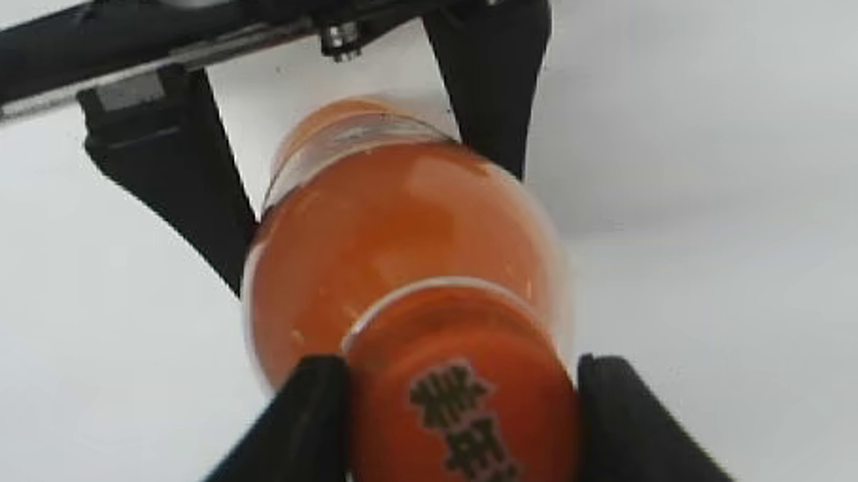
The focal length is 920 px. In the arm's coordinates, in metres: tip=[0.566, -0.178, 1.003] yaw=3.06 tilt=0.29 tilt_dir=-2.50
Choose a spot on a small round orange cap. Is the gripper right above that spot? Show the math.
Small round orange cap: pixel (467, 448)
Spot straight below the gripper: (466, 436)
Gap right in the picture ≈ -0.002 m
Gap up in the picture ≈ 0.004 m
Picture right, in the arm's axes = (cos(yaw), sin(yaw)) = (cos(3.06), sin(3.06)) = (-0.997, 0.082)
Picture up, in the arm's axes = (-sin(yaw), cos(yaw)) = (-0.082, -0.997)
Move = gap right × picture right + gap up × picture up = -0.002 × (-0.997, 0.082) + 0.004 × (-0.082, -0.997) = (0.002, -0.004) m
Target = tip + move = (0.566, -0.178) + (0.002, -0.004) = (0.568, -0.182) m
Length of the move = √(0.002² + (-0.004)²) = 0.004 m
Lined up (within 0.02 m)? 0.004 < 0.02, so yes
